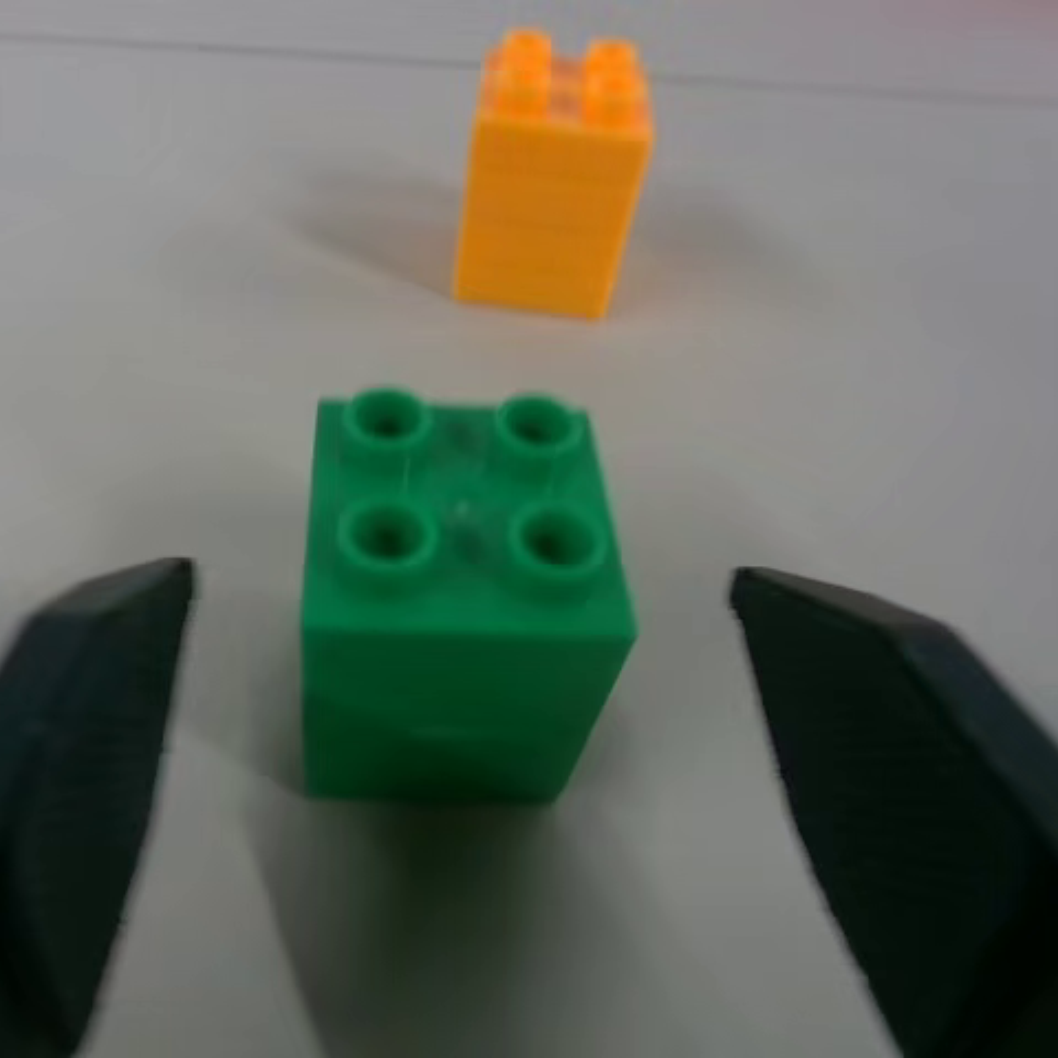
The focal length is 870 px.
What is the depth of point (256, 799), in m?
0.11
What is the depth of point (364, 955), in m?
0.10
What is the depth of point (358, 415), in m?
0.10
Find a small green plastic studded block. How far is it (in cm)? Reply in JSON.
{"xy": [468, 598], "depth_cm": 8.7}
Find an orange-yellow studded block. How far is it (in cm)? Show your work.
Location: (552, 175)
Edges: (535, 312), (573, 61)
Size in pixels = sqrt((573 - 535)^2 + (312 - 61)^2) = 254 px
Actual size: about 5.0 cm
Depth = focal length * actual size / size in pixels = 870 * 5.0 / 254 = 17.1 cm
